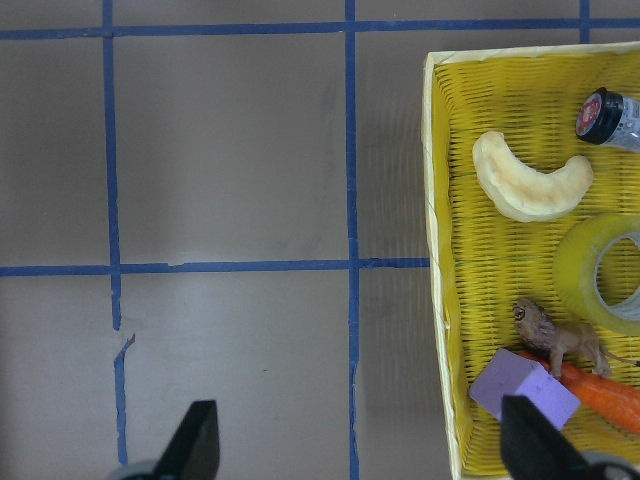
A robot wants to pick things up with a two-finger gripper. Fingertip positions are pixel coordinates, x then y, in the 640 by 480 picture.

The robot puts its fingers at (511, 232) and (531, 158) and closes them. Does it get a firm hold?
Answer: Yes

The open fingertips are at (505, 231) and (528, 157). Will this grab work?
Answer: Yes

